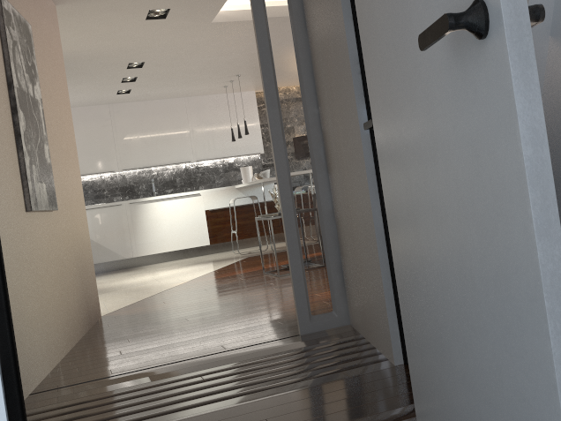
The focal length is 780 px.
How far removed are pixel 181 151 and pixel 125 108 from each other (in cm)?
105

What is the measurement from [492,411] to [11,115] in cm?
354

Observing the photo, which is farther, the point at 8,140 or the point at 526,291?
the point at 8,140

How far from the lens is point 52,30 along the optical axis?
19.9 ft

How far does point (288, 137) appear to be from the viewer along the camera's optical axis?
4169mm

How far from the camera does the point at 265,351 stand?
12.7 feet

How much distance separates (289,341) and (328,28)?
1.60 m

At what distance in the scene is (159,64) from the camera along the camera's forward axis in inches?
374

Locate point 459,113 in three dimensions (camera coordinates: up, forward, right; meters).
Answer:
(0.17, 1.29, 0.30)

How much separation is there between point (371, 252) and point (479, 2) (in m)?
2.21

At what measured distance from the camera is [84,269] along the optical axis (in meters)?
5.94

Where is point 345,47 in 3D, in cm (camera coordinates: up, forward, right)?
(67, 315, 27)

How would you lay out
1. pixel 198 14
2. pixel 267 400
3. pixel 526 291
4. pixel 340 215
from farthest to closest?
1. pixel 198 14
2. pixel 340 215
3. pixel 267 400
4. pixel 526 291

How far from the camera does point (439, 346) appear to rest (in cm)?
166

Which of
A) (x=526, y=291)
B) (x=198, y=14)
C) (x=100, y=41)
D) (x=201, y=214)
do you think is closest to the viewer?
(x=526, y=291)

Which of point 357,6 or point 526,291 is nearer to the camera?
point 526,291

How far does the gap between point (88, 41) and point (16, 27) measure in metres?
3.30

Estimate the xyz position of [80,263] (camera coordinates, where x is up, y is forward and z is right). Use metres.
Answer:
(-0.37, 5.82, -1.41)

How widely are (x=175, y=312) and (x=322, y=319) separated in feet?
6.63

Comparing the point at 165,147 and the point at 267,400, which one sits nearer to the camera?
the point at 267,400

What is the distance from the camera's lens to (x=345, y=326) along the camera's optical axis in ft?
13.8

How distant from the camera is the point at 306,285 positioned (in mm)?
4178

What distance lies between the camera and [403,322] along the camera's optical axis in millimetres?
1976
